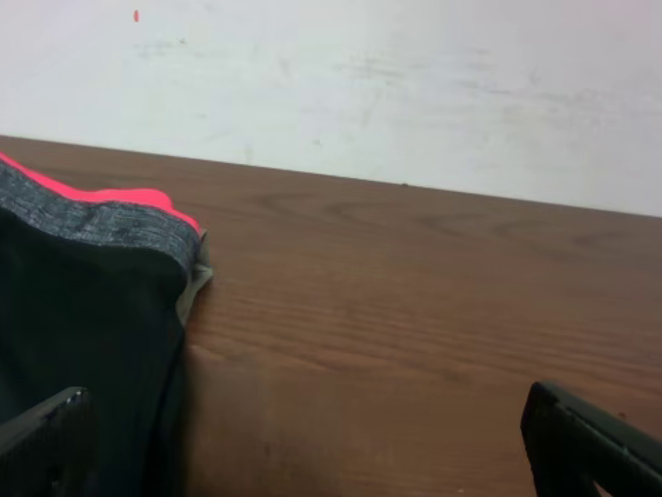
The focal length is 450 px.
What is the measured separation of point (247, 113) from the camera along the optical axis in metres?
0.559

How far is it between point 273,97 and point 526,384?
0.414 m

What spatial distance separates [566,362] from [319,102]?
0.386 meters

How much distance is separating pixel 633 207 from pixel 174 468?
67.7cm

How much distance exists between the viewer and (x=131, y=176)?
0.520 m

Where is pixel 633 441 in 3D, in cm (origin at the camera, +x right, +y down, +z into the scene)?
(4.6, 2.9, 7.0)

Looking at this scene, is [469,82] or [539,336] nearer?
[539,336]

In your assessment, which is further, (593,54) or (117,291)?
(593,54)

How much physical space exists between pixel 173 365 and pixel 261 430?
0.293 ft

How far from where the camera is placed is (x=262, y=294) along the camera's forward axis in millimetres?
378

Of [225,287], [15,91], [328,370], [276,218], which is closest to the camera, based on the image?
[328,370]

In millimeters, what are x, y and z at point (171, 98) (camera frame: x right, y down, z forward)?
(-199, -187, 545)

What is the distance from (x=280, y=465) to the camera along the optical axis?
25.5 centimetres

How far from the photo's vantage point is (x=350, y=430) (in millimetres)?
283

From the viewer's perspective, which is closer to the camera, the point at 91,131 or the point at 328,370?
the point at 328,370

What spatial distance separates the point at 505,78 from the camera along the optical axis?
21.60 inches

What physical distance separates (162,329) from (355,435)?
14.3 centimetres

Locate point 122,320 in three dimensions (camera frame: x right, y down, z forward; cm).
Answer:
(-9.9, 3.4, 20.5)

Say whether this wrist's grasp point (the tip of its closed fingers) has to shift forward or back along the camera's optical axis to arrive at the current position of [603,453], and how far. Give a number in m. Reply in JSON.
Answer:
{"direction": "back", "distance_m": 0.022}

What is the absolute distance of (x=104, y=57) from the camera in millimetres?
518

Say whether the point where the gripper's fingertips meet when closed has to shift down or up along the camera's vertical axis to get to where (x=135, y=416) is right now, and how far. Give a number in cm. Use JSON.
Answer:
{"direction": "down", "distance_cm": 3.5}

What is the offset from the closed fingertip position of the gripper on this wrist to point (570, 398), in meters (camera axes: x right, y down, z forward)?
(0.052, -0.006, -0.009)

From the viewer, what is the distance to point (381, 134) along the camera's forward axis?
579 millimetres

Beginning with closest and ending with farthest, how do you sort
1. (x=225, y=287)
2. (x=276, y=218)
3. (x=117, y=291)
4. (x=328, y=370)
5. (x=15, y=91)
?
1. (x=117, y=291)
2. (x=328, y=370)
3. (x=225, y=287)
4. (x=276, y=218)
5. (x=15, y=91)

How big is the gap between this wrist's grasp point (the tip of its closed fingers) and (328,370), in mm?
233

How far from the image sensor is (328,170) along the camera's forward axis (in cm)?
60.2

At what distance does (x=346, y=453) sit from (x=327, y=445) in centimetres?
1.2
